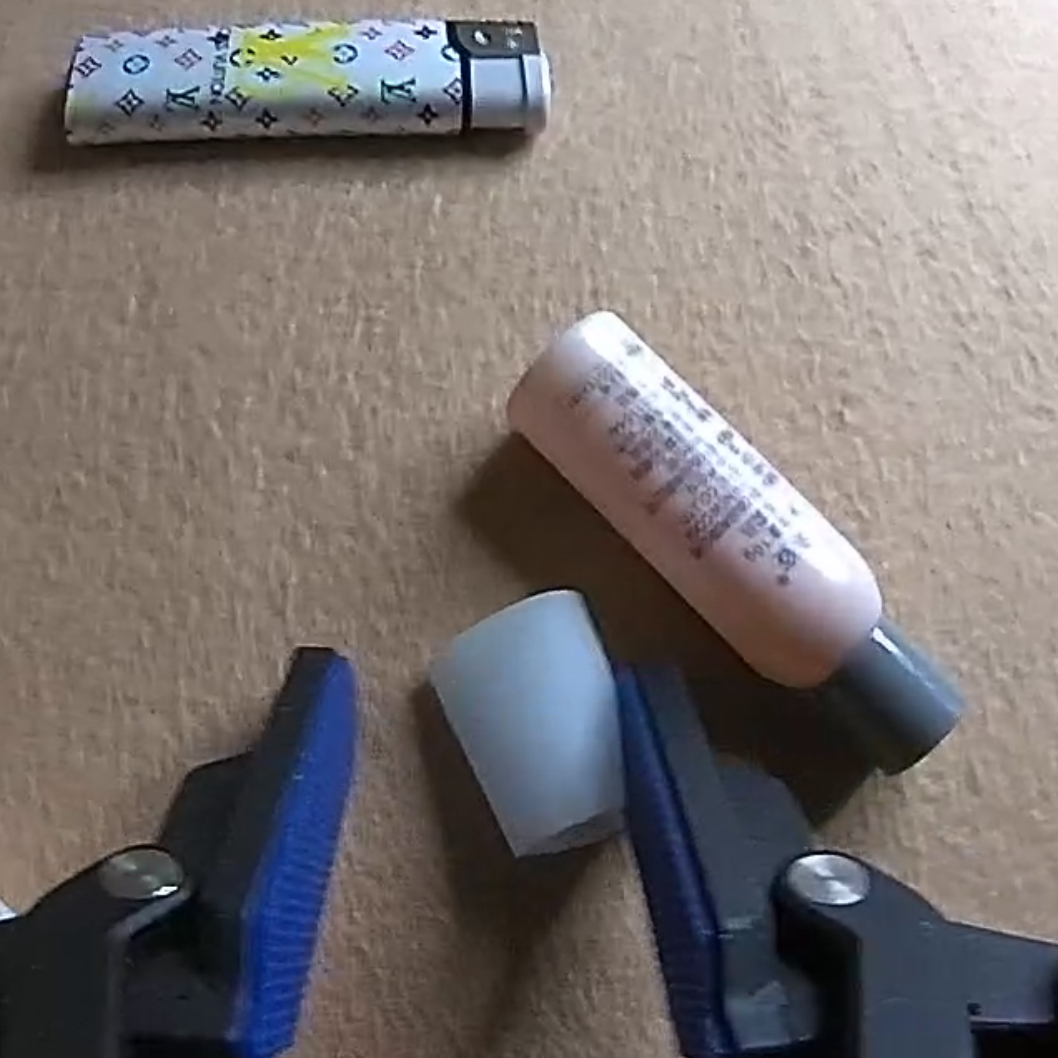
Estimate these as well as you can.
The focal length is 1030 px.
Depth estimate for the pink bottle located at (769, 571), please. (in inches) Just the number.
4.7
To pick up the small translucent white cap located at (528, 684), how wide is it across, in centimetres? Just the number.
1.9
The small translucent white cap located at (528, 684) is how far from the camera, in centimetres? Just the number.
11.8
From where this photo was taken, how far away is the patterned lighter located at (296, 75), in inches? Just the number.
6.3
